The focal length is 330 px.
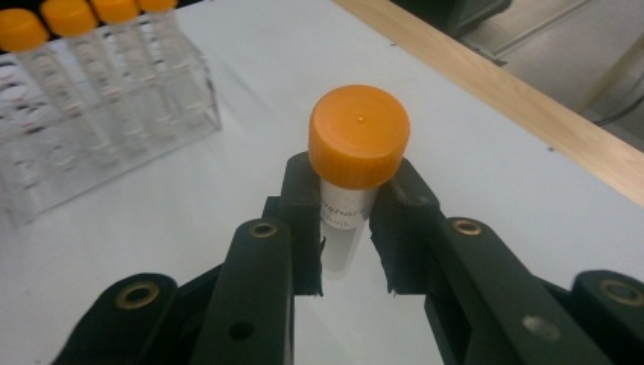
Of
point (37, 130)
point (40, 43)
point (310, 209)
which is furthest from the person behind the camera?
point (37, 130)

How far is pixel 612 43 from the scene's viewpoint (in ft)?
5.750

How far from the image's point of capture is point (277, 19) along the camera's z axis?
1.296 ft

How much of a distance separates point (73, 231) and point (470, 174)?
0.305m

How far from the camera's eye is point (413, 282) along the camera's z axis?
0.271ft

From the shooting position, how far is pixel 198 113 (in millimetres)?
266

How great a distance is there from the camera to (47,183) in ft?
0.737

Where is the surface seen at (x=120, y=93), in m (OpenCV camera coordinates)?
(-0.132, -0.058, 0.215)

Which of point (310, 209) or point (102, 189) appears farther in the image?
point (102, 189)

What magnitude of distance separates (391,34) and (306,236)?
421 millimetres

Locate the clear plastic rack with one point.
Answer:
(75, 143)

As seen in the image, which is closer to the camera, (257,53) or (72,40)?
(72,40)

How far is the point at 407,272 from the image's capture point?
0.082 metres

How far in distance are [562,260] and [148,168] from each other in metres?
0.323

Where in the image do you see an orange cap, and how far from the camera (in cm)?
(357,137), 5.9 cm

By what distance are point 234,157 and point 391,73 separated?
191mm

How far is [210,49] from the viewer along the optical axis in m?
0.353

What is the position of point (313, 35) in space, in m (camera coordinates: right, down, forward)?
(-0.009, -0.170, 0.381)

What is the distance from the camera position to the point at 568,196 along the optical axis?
0.898 ft
